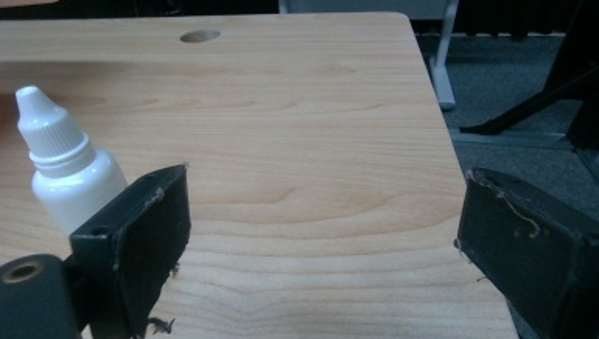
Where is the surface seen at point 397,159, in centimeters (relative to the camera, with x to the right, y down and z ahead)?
(6.0, -0.6, 20.7)

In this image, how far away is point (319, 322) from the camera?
5.14 inches

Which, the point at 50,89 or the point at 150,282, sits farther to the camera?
the point at 50,89

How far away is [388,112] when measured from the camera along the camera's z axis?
251 millimetres

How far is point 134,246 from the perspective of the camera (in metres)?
0.067

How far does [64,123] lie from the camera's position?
4.54 inches

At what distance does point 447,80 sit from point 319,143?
4.865ft

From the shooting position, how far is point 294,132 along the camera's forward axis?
0.771ft

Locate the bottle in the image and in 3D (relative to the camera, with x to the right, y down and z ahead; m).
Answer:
[66, 170], at (-0.084, 0.000, 0.119)

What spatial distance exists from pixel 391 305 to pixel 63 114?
142mm

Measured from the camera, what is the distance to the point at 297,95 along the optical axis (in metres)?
0.279

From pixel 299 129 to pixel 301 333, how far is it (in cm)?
14.3

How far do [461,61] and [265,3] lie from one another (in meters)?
1.027

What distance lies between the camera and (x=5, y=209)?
0.187m

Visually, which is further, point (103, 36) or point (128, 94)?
point (103, 36)

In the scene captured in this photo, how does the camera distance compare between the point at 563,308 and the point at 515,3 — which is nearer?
the point at 563,308

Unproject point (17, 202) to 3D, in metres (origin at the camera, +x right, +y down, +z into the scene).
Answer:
(-0.164, 0.020, 0.191)

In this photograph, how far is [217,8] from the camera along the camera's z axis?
154.9cm
